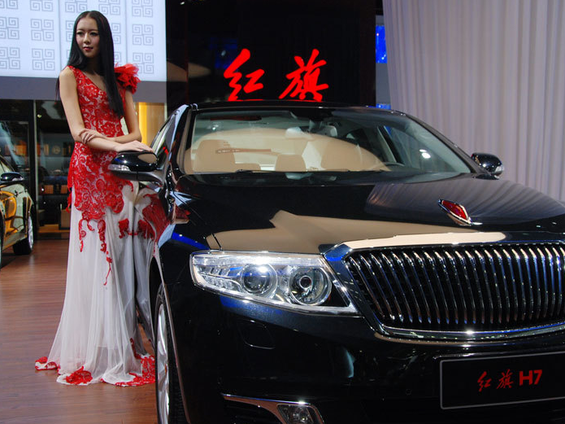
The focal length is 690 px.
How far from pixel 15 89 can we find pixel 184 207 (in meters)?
7.60

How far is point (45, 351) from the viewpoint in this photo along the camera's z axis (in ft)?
11.7

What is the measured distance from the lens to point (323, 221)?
1773mm

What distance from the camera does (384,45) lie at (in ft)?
29.5

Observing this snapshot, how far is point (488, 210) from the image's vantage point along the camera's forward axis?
74.5 inches

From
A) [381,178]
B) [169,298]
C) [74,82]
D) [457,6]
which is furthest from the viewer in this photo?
[457,6]

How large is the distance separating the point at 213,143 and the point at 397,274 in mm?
1171

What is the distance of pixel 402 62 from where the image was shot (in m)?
5.34

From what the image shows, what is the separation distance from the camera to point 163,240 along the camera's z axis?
6.90 feet

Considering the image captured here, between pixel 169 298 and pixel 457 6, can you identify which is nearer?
pixel 169 298

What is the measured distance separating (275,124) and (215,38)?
466cm

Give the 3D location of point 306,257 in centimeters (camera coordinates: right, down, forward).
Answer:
(6, 11, 162)

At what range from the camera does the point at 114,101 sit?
309 centimetres

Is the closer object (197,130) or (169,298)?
(169,298)

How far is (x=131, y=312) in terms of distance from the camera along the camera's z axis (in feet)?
10.2

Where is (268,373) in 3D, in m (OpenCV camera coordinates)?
(-0.03, 0.37, 1.56)

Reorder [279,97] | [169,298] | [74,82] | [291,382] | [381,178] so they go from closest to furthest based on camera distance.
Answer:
[291,382] → [169,298] → [381,178] → [74,82] → [279,97]

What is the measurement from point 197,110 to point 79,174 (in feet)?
2.24

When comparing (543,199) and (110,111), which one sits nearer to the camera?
(543,199)

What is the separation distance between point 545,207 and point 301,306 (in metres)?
0.87

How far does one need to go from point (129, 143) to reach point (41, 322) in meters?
1.88

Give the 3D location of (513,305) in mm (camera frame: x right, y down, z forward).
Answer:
(560, 227, 1646)

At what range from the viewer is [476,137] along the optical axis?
5149 millimetres
